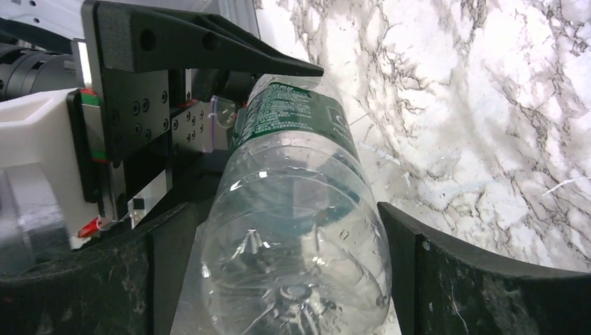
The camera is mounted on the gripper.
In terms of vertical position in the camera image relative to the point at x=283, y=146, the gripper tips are further down.
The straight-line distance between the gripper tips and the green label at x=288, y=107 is 4.9 centimetres.
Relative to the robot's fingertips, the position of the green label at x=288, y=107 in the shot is higher.
